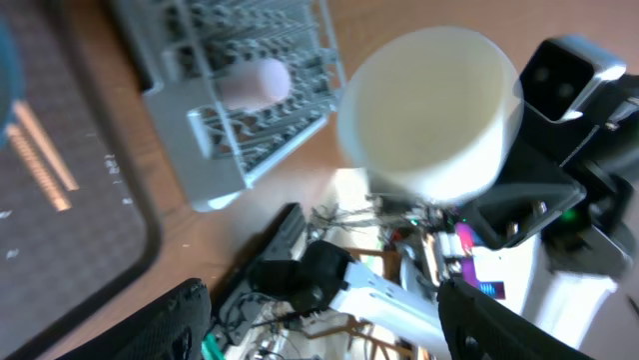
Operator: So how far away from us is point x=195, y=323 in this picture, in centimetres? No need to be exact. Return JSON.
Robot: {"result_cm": 9}
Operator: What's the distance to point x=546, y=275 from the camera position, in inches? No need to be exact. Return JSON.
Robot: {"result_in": 13}
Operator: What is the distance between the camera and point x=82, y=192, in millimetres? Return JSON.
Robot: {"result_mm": 312}
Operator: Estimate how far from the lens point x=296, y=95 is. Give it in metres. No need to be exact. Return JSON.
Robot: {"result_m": 0.72}
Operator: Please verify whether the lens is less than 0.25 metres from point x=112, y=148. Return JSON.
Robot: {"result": false}
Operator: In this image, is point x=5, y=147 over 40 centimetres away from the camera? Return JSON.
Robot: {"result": false}
